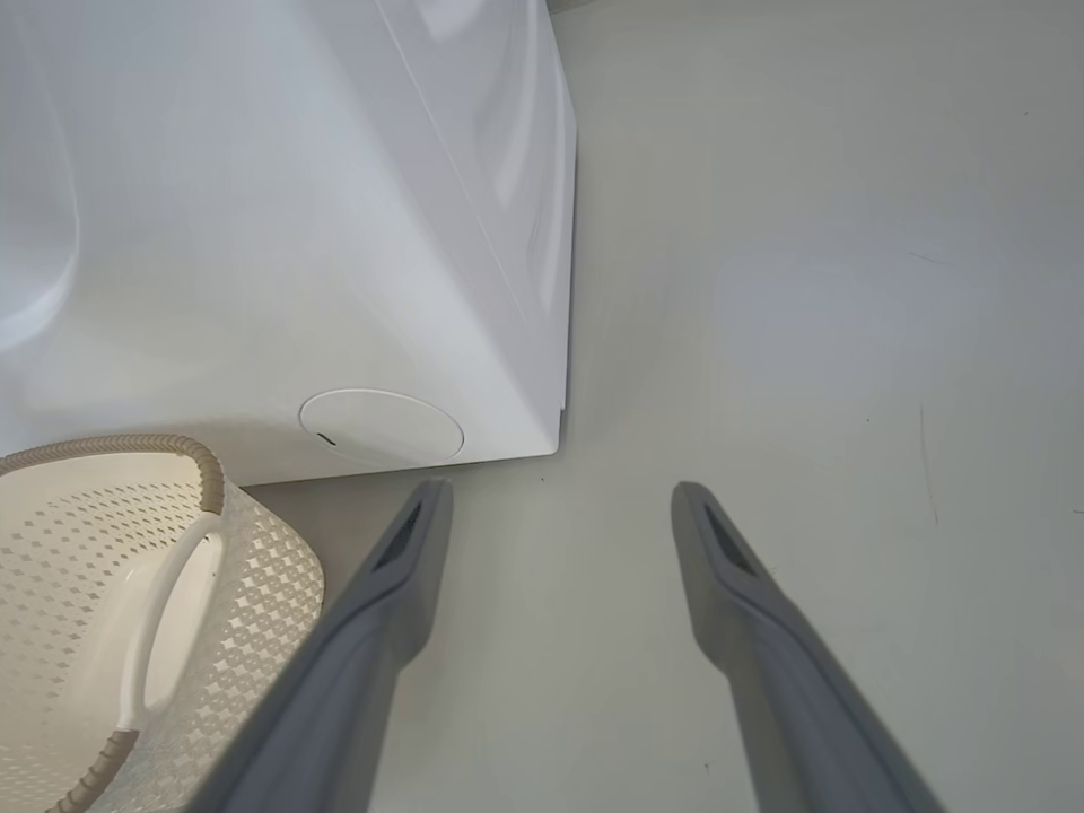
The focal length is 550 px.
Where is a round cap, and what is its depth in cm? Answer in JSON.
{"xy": [382, 427], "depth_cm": 36.5}
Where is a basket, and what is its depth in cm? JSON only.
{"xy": [94, 446], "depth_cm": 37.7}
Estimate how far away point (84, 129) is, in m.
0.188
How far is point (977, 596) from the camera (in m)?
0.288
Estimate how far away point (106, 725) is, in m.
0.411
